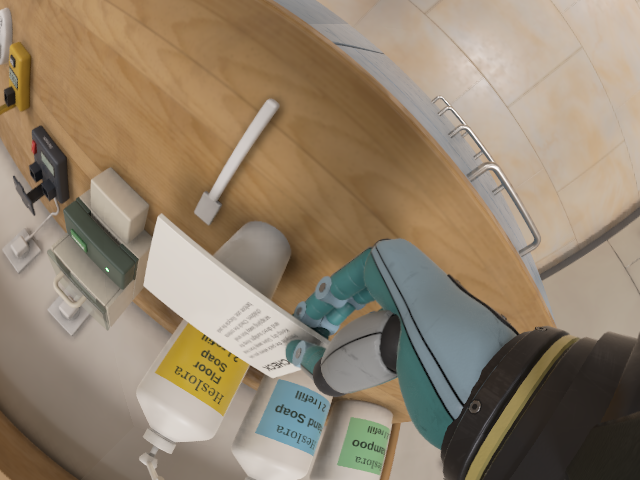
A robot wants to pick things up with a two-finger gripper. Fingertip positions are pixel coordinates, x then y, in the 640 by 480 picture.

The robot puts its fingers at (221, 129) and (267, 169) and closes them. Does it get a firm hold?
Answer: Yes

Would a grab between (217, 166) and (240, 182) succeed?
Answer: Yes

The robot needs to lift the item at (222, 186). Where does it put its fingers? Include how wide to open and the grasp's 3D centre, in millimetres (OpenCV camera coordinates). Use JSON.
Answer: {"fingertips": [[216, 157], [245, 181]], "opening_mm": 33, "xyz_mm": [-75, -59, 219]}

